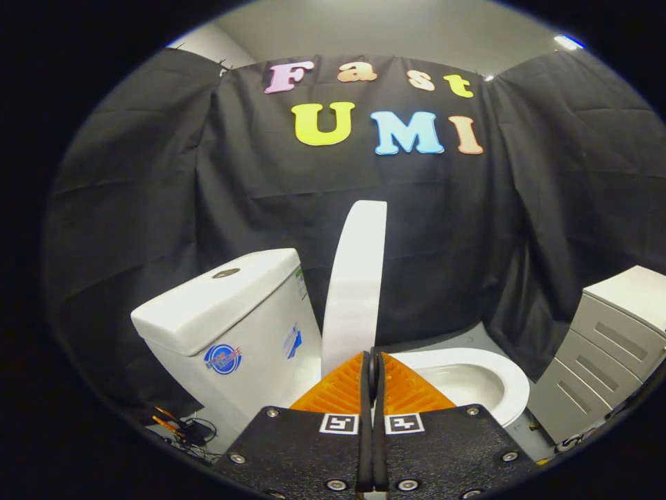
the surface at (243,153) z-depth: 37.1in
the bowl at (481,378) camera depth: 13.9in
far object the tank at (232,305) vs the surface at (312,152): The surface at (312,152)
the surface at (390,169) depth (from camera): 39.2in
camera range to the surface at (440,314): 42.9in
camera-to-surface at (488,278) distance: 41.7in
camera proximity the surface at (334,404) vs the surface at (212,372): The surface at (334,404)
